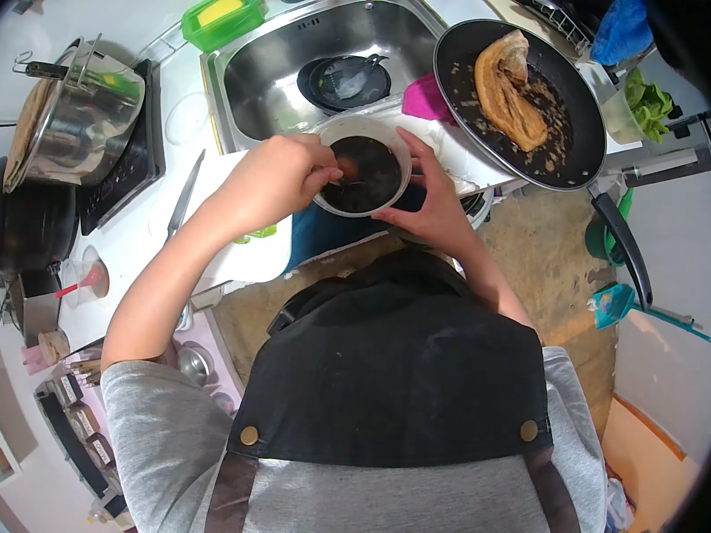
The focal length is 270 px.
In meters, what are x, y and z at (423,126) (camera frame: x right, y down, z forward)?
(0.105, -0.206, 0.356)

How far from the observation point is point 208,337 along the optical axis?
1.327 m

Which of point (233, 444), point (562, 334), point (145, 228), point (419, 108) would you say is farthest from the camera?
point (562, 334)

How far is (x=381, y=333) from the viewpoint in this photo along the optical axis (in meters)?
0.207

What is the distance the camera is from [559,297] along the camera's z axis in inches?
47.70

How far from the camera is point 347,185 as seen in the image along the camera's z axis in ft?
1.016

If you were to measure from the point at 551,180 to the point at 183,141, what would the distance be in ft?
2.040

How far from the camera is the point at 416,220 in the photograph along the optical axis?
284mm

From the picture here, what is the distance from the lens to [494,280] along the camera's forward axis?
283 mm

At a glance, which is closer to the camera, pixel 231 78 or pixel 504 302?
pixel 504 302

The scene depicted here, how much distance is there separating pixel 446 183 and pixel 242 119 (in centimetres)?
47.6

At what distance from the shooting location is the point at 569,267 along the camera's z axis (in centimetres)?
119.5

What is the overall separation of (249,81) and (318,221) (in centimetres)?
40.1

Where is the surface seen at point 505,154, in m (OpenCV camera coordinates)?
(0.212, -0.157, 0.316)

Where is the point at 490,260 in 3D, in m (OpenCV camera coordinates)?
(0.157, -0.009, 0.287)

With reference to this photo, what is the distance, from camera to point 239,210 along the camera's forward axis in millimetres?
201

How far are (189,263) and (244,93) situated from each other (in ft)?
1.606

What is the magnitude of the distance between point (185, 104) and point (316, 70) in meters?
0.289

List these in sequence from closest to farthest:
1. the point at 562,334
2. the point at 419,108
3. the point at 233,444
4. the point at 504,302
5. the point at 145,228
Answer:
1. the point at 233,444
2. the point at 504,302
3. the point at 419,108
4. the point at 145,228
5. the point at 562,334

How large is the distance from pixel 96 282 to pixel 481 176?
0.827 meters

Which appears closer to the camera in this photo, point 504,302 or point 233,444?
point 233,444

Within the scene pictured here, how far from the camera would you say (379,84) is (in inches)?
19.77
